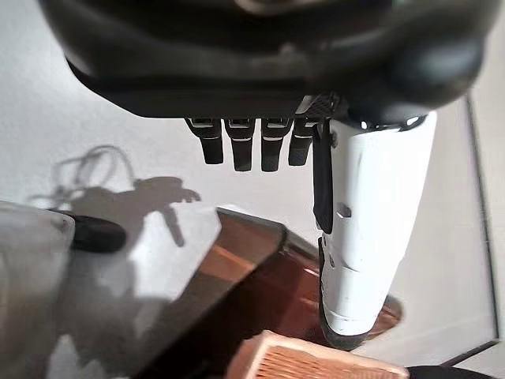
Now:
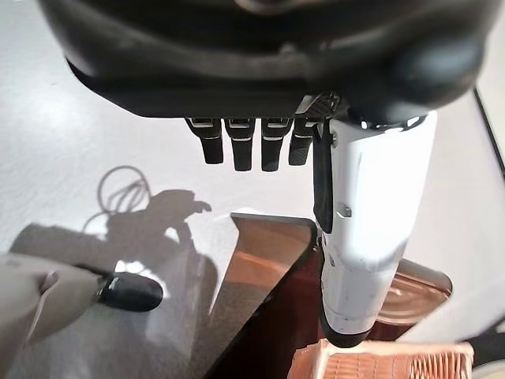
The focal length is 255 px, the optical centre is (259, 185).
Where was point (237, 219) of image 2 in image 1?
[221, 214]
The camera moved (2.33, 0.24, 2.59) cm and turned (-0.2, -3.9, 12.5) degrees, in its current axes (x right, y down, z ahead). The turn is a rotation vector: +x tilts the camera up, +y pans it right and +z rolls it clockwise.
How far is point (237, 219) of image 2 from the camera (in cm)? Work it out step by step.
In image 1: (221, 214)
Lens distortion: small
Corrected for the turn = (221, 214) rotated by (0.2, 3.9, -12.5) degrees = (245, 219)
Parallax in x = 245 - 237 = 8 px, too small to triangulate
Depth by eye ~ 70.8 cm
